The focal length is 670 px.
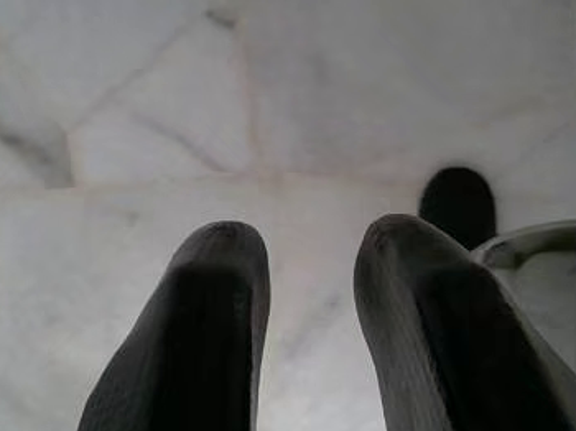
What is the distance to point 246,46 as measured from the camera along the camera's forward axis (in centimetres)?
69.6

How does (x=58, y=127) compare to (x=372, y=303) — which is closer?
(x=372, y=303)

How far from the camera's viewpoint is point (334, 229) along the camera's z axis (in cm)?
68.9

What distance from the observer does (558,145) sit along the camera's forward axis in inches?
25.57

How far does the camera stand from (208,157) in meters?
0.708

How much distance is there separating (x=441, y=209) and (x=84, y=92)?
0.403m

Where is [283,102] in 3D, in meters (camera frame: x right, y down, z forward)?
(-0.005, -0.117, 0.692)

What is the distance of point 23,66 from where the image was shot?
73.8 cm

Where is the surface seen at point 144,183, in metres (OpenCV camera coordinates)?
(-0.156, -0.035, 0.721)

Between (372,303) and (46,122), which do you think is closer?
(372,303)

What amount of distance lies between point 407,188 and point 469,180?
6.1 centimetres

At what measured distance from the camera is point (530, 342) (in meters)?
0.070

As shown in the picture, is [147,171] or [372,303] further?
[147,171]

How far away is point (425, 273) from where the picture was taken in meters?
0.075

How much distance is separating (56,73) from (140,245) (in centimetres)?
21.5

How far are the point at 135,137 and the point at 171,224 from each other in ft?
0.338

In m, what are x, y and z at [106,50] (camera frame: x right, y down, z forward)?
(-0.200, -0.182, 0.722)

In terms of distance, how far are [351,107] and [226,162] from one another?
14.2 centimetres

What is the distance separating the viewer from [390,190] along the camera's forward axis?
67.7cm

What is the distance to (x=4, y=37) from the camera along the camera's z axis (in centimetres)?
74.2

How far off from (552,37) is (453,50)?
9.3 cm
